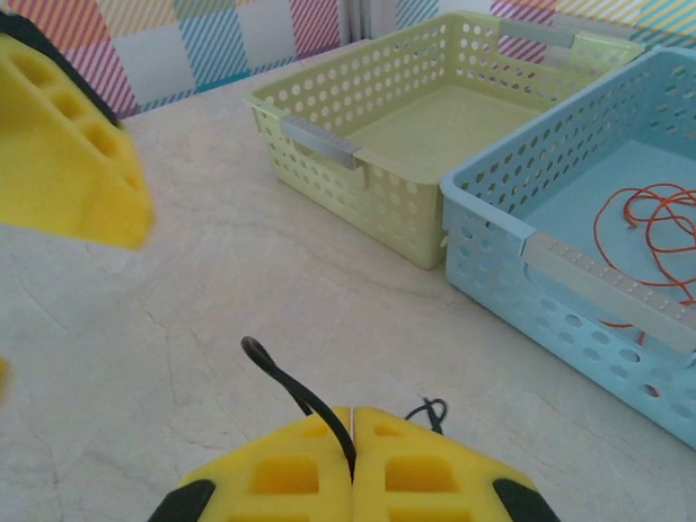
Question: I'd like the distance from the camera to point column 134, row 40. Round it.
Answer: 56 centimetres

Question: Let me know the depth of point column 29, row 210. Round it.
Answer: 13 centimetres

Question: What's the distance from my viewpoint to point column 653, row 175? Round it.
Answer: 38 centimetres

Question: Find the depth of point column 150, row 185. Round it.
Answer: 43 centimetres

